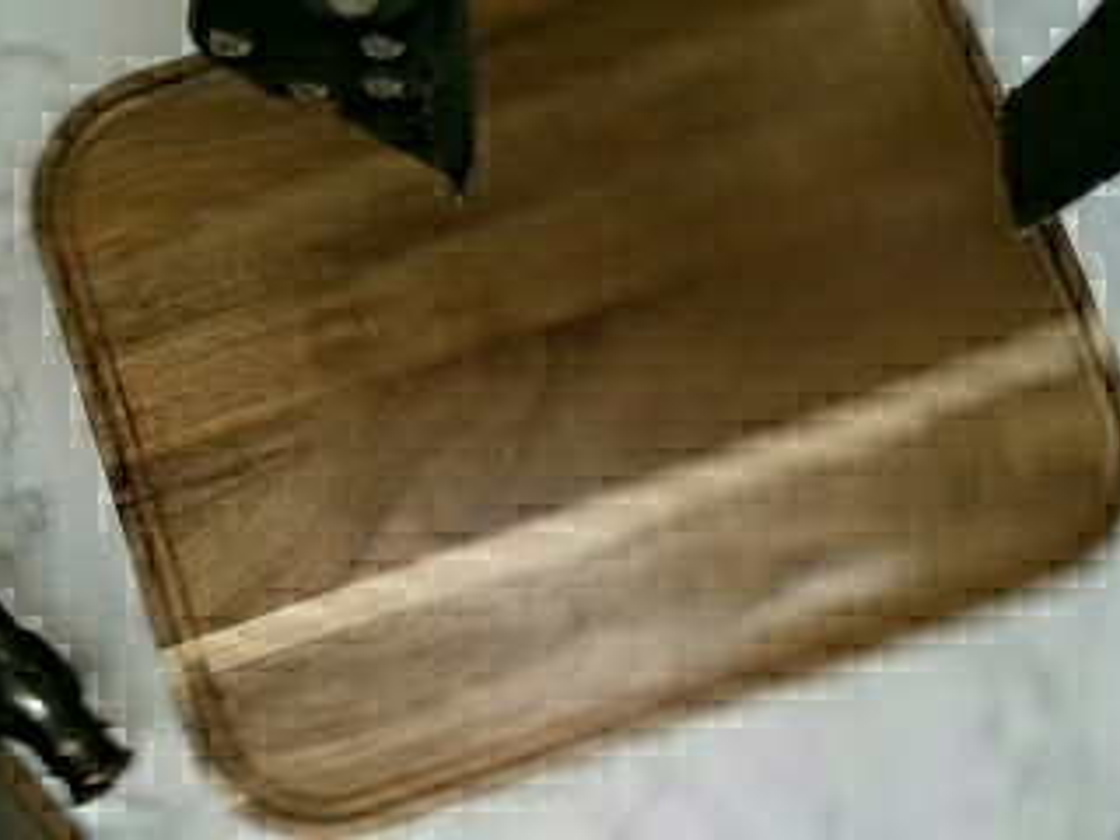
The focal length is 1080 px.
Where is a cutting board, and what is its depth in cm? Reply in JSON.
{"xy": [582, 439], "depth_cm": 42.7}
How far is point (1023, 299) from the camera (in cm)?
43.6
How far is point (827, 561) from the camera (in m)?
0.424
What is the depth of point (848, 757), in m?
0.426
